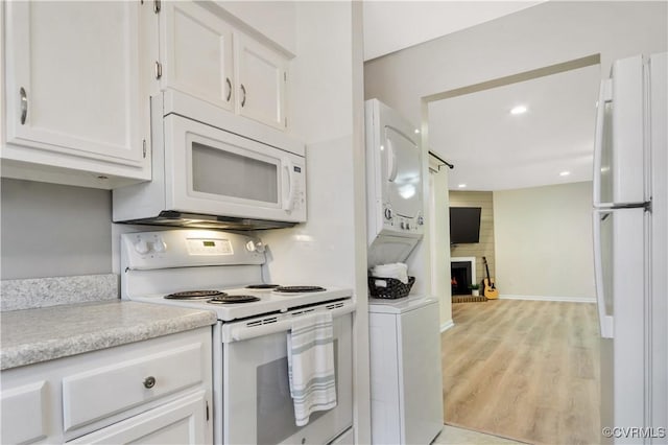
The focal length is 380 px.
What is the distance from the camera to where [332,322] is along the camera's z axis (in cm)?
159

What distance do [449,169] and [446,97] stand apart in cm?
376

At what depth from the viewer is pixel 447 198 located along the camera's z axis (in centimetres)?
547

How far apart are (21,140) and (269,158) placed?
91 cm

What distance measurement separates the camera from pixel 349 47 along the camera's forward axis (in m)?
1.86

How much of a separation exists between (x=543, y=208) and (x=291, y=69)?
300 inches

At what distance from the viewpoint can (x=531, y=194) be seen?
322 inches

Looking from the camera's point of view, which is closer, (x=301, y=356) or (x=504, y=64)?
(x=301, y=356)

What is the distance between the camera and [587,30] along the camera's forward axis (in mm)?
2035

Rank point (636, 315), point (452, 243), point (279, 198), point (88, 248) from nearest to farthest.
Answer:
point (636, 315) → point (88, 248) → point (279, 198) → point (452, 243)

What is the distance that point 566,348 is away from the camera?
13.8ft

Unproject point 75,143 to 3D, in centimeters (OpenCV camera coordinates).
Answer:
(-80, -24, 118)

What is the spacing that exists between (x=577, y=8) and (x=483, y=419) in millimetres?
2501

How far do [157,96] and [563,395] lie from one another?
3.30 metres

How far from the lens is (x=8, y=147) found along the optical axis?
1.04m

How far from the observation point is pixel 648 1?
184 cm

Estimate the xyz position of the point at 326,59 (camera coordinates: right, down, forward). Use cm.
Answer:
(-4, -82, 192)

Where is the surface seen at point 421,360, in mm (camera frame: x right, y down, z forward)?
(472, 749, 2068)

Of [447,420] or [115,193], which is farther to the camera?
[447,420]

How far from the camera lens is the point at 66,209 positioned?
1427 millimetres

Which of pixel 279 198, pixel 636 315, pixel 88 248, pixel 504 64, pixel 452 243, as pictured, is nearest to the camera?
pixel 636 315

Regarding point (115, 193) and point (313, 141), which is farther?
point (313, 141)

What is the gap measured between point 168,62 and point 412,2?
1392 mm
